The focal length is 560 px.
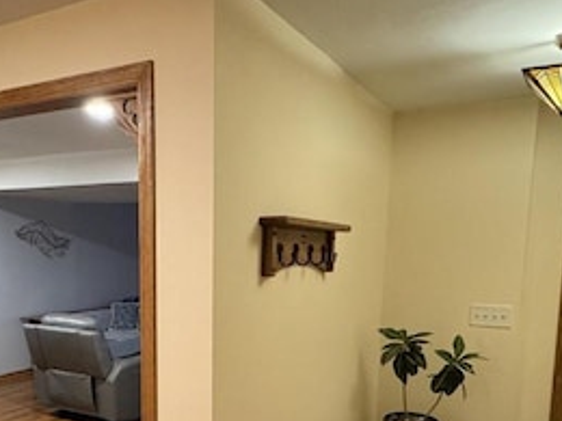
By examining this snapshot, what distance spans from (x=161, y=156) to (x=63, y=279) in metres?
5.82

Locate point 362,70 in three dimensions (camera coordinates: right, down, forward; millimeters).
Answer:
(328, -568, 2667)

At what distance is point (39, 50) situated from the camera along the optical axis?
6.36 ft

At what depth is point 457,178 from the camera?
329 centimetres

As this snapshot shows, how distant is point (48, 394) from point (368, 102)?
3695 millimetres

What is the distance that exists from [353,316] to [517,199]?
3.49 feet

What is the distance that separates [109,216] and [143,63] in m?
6.44

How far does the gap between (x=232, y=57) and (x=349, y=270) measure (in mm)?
1395

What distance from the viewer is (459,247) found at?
3.26 meters

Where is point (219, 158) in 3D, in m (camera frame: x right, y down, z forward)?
(-0.19, -0.13, 1.66)

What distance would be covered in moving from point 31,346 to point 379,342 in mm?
3110

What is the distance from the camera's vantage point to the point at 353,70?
2.66 meters

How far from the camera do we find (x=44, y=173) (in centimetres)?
508

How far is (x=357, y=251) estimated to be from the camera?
2951mm

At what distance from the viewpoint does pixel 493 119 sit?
323 cm

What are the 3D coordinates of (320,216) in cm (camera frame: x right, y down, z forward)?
(15, 5, 246)

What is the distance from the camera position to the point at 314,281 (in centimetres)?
238

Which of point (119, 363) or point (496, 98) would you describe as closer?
point (496, 98)

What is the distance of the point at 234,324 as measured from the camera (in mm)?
1727
